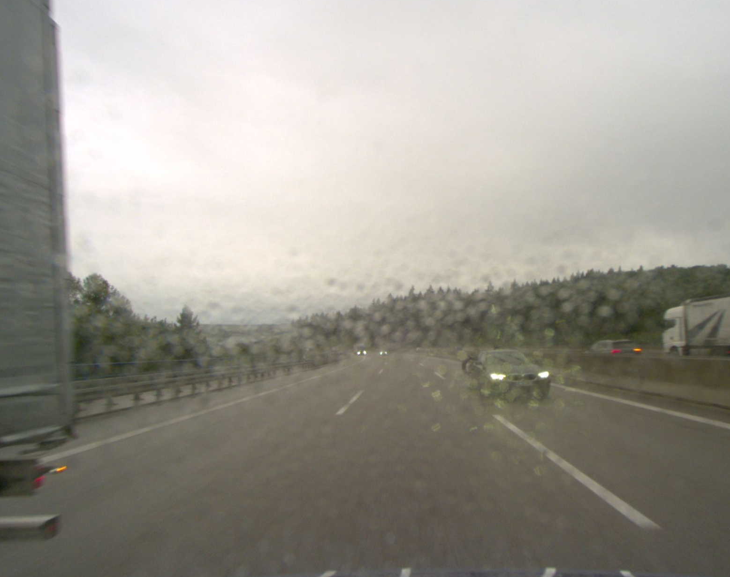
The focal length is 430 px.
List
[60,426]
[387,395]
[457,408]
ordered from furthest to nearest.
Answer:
1. [387,395]
2. [457,408]
3. [60,426]

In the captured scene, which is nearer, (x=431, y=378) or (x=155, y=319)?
(x=431, y=378)

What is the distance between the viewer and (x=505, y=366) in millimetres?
13943

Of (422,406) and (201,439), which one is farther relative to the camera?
(422,406)

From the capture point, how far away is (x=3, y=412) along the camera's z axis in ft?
7.74

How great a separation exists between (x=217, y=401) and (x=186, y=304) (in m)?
71.9

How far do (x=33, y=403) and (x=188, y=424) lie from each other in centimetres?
877

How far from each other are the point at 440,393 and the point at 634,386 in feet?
20.8

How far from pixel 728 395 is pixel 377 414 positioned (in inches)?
306

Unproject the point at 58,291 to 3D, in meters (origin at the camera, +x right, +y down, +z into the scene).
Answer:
(-1.90, 0.04, 2.91)

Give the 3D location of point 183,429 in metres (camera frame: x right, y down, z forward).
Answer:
(-4.13, 3.28, 9.92)

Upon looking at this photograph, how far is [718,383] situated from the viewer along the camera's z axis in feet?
26.6

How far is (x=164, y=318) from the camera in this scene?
70.7 meters

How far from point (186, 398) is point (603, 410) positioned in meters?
14.4

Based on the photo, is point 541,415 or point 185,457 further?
point 541,415

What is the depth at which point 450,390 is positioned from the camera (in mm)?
15641

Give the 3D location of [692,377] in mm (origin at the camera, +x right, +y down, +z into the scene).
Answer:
(7608, 2018, 9000)

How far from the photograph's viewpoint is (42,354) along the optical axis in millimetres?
2720

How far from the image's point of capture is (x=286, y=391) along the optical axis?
59.8 ft

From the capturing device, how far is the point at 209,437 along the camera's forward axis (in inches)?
347

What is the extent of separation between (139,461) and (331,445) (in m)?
3.07

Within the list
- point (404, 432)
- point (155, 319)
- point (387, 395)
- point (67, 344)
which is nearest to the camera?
point (67, 344)

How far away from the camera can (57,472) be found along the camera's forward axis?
266 centimetres
